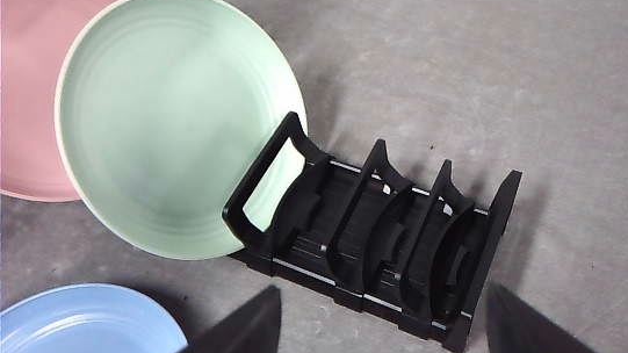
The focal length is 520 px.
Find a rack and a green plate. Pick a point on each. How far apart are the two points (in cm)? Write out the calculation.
Rack: pixel (369, 252), depth ~ 41.0 cm
Green plate: pixel (177, 89), depth ~ 40.9 cm
Difference across the image ~ 19.6 cm
Depth difference = 41.0 - 40.9 = 0.1 cm
Straight-line distance = sqrt(difference across the image**2 + depth difference**2) = sqrt(19.6**2 + 0.1**2) = 19.6 cm
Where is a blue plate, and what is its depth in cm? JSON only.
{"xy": [78, 340], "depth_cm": 39.8}
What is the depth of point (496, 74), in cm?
53.8
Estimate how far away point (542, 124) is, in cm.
49.9
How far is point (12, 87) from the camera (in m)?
0.43
